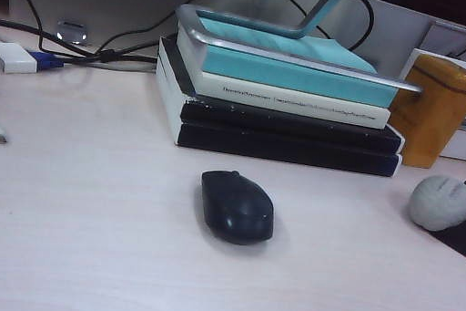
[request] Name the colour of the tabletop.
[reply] The tabletop is a pale whitish colour.
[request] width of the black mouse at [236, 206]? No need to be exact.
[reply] roughly 6 centimeters
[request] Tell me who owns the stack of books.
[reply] I can't tell from the photo who owns the books.
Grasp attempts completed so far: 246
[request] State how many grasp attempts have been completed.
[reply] 246 grasp attempts
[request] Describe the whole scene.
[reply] A small, dark rounded object sits on a pale desk in front of a stack of books. Cables and a blue connector lie towards the back left, while an orange-brown object and a grey rounded item are on the right.
